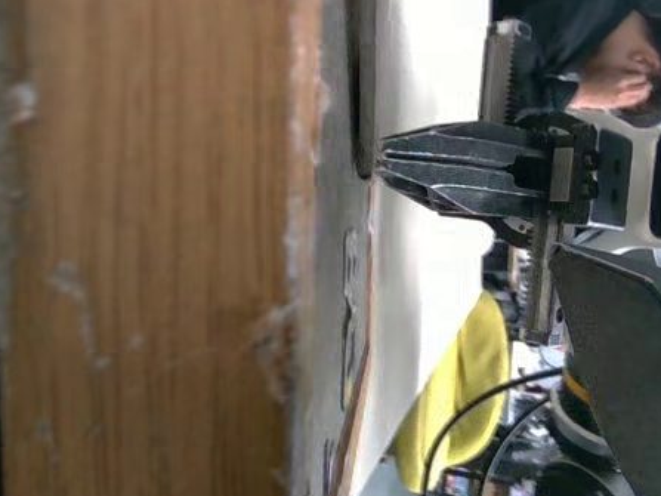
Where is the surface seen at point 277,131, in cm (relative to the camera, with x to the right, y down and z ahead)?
(-0.5, -1.0, 5.0)

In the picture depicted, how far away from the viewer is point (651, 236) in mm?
216

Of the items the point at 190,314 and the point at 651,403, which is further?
the point at 651,403

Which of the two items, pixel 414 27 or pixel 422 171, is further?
pixel 414 27

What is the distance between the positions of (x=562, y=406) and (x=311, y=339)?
33.9 cm

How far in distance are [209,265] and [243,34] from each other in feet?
0.066

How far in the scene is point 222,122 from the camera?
5.0cm

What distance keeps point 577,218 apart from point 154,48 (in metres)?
0.192

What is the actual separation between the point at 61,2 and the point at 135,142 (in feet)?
0.043

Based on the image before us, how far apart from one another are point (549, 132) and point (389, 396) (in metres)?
0.137

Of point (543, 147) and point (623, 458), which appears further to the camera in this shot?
point (543, 147)

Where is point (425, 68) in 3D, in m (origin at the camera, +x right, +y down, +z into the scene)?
(0.052, -0.099, 0.321)

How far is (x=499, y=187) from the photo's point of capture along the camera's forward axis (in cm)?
20.3

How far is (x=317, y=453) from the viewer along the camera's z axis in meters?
0.076

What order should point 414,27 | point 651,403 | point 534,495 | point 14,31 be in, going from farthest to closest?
point 534,495 > point 414,27 > point 651,403 > point 14,31

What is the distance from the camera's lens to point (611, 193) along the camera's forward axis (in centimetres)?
21.4

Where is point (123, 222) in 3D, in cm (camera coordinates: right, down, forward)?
(-1.8, -0.2, 5.0)

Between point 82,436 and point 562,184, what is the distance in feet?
0.636

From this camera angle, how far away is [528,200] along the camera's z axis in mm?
214

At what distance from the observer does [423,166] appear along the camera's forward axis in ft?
0.613

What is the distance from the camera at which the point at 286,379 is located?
52mm

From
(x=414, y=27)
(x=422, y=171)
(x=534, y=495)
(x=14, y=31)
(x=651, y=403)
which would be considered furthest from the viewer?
(x=534, y=495)

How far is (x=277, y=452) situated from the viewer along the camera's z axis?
0.053 m
